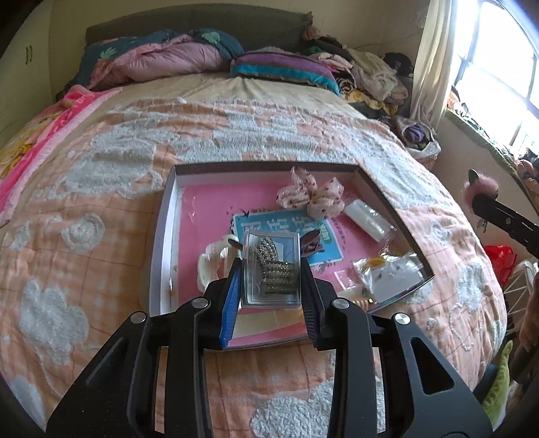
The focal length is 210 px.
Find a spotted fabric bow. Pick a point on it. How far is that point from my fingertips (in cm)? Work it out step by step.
Where the fingertips would meet: at (268, 268), depth: about 13.1 cm
Spotted fabric bow: at (322, 202), depth: about 25.3 cm
Forward = object depth - fingertip depth = 25.3 - 13.1 = 12.2 cm
Right of the fingertips: about 6.8 cm
Down from the fingertips: about -4.9 cm
Total distance = sqrt(forward^2 + right^2 + down^2) = sqrt(12.2^2 + 6.8^2 + (-4.9)^2) = 14.8 cm
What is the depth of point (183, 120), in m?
0.408
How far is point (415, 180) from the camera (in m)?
0.418
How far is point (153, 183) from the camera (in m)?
0.273
